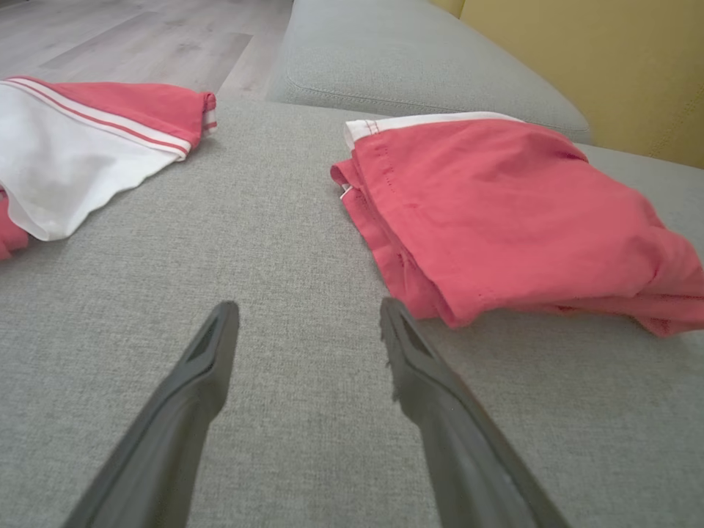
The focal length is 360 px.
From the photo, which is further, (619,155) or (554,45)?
(554,45)

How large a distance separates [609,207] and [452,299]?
9.7 centimetres

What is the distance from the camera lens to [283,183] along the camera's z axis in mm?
250

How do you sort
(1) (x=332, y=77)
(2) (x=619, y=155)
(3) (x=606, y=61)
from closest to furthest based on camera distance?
(2) (x=619, y=155), (1) (x=332, y=77), (3) (x=606, y=61)

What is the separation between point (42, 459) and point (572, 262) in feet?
0.737

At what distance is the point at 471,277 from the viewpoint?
0.160 m

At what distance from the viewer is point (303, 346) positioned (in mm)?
164

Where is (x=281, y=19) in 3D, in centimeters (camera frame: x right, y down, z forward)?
(-47.7, -167.2, 244.4)

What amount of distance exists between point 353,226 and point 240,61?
1785 millimetres

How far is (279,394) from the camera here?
0.147 metres

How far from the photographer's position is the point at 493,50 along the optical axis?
861mm

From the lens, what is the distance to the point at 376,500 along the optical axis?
130 millimetres

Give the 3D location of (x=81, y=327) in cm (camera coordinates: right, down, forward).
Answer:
(-12.4, 2.9, 14.8)

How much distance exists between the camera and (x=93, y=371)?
0.137 metres

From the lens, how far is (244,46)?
1847 millimetres

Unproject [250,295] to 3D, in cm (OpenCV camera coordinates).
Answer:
(-5.2, 1.6, 17.7)

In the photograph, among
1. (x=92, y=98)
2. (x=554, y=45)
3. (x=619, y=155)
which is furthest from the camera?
(x=554, y=45)

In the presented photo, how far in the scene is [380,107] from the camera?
564mm

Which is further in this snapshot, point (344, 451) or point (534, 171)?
point (534, 171)

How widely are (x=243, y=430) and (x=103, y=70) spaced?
1.746 metres

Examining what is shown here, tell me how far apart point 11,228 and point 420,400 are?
0.205 m

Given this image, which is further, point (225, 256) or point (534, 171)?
point (534, 171)

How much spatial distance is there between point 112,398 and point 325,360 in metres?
0.091
